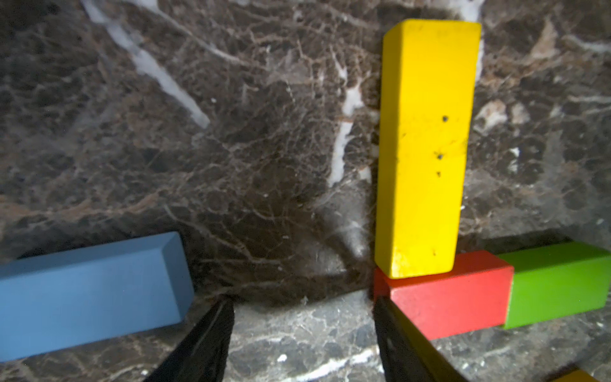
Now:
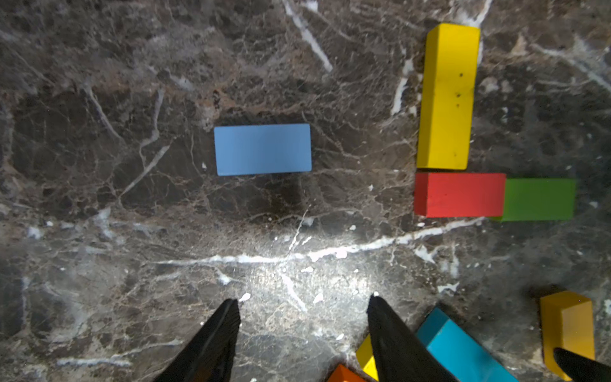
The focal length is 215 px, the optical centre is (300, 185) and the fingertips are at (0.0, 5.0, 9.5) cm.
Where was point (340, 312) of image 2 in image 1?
out of view
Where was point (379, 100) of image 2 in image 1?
[305, 166]
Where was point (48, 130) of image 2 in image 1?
out of view
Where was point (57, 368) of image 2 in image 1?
out of view
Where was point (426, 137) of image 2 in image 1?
[387, 231]
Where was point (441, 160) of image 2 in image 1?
[412, 265]
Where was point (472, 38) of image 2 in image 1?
[464, 44]
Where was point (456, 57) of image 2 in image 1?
[435, 86]
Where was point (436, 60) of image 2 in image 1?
[399, 97]
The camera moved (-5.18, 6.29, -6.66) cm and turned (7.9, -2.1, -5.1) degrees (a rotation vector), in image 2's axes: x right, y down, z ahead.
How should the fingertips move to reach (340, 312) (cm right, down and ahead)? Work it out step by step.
Match in image 1: out of view, so can't triangulate
Depth ~ 16.5 cm
Right of the camera ~ 3.1 cm
Down from the camera ~ 9.1 cm
Offset = (right, down, depth) - fingertips = (3.1, 9.1, 16.5) - (0.0, 5.0, 9.5) = (3.1, 4.1, 7.0) cm
Is that point where the fingertips would close? no
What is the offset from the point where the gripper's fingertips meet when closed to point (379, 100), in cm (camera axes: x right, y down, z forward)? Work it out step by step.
Match in image 1: (305, 166)
Lens distortion: small
Corrected for the turn = (305, 166) rotated by (-7.9, 2.1, 5.1) degrees = (313, 197)
Parallax in y = 197 - 100 = 97 px
Pixels from centre = 197 - 185 = 12 px
Depth = (focal length * move down - pixels from centre * move ahead) / parallax = (215 * 6.29 - 12 * (-6.66)) / 97 = (1352.35 - (-79.92)) / 97 = 1432.27 / 97 = 14.8 cm
Right of the camera ~ 5.4 cm
Down from the camera ~ -5.5 cm
Offset = (right, down, depth) - fingertips = (5.4, -5.5, 14.8) - (0.0, 5.0, 9.5) = (5.4, -10.5, 5.3) cm
Is that point where the fingertips would close? no
